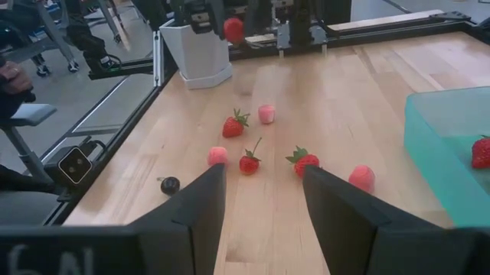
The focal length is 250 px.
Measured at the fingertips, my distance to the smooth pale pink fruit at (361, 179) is 208 millimetres.
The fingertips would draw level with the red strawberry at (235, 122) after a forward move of 294 millimetres.
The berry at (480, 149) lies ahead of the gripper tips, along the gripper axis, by 159 millimetres.
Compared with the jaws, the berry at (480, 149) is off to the right.
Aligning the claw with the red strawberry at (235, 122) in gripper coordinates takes 26 millimetres left and 65 millimetres down.
